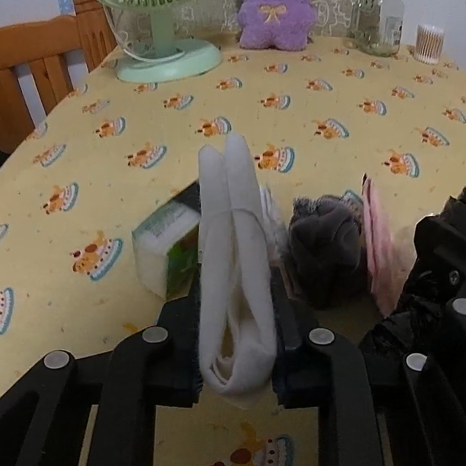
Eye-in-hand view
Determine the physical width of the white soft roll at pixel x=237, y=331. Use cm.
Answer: 1.8
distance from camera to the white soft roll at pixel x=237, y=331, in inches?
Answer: 2.9
